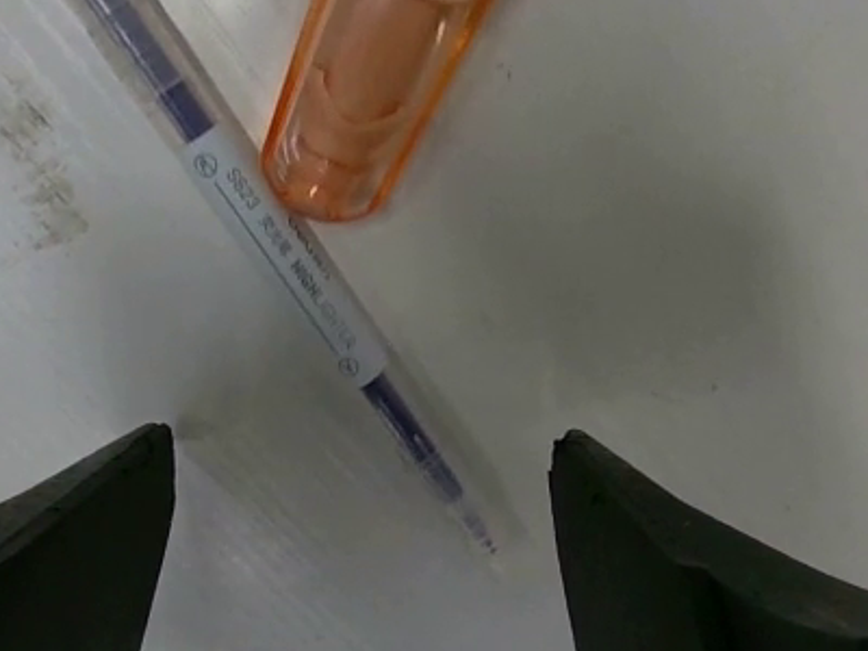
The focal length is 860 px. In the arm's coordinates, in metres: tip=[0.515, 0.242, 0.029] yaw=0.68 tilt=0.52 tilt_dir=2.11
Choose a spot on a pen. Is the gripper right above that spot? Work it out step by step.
Pen: at (215, 152)
Spot straight below the gripper: (357, 429)
Error right in the image: about -0.022 m
Error up in the image: about 0.050 m
Image right, in the arm's axes = (cos(yaw), sin(yaw)) = (cos(0.68), sin(0.68)) = (0.778, 0.629)
Image up, in the arm's axes = (-sin(yaw), cos(yaw)) = (-0.629, 0.778)
Move = error right * image right + error up * image up = -0.022 * (0.778, 0.629) + 0.050 * (-0.629, 0.778) = (-0.049, 0.025) m
Target = tip + move = (0.515, 0.242) + (-0.049, 0.025) = (0.466, 0.267) m
Length of the move = sqrt((-0.049)^2 + 0.025^2) = 0.055 m
Lined up (within 0.02 m)? 0.055 >= 0.02, so no
